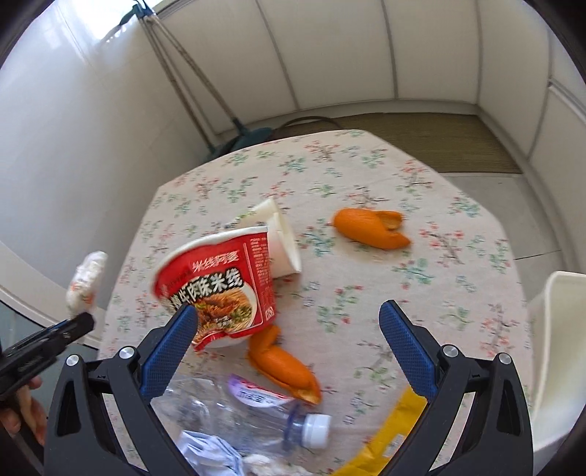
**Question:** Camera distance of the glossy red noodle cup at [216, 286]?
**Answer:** It's about 6.4 inches away.

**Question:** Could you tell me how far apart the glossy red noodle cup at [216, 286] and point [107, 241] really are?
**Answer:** Close to 19.3 inches.

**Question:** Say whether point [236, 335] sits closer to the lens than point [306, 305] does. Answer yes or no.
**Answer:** Yes.

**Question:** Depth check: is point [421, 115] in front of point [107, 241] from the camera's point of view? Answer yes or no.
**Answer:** No.

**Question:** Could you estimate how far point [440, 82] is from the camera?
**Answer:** Estimated at 22.0 inches.

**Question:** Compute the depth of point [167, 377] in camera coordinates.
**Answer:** 2.6 inches or so.

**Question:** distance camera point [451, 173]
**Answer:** 21.4 inches from the camera.

